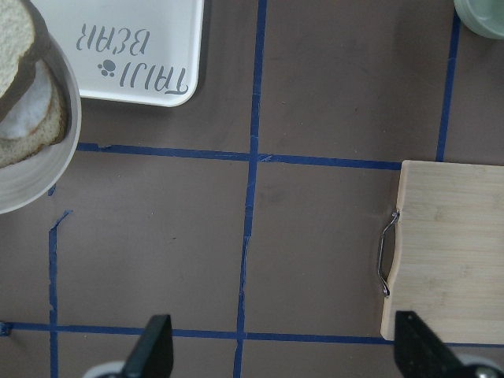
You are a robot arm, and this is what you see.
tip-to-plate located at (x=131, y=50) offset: Left 0.16 m, up 0.19 m, forward 0.29 m
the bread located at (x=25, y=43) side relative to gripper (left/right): Left
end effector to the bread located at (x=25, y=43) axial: 0.10 m
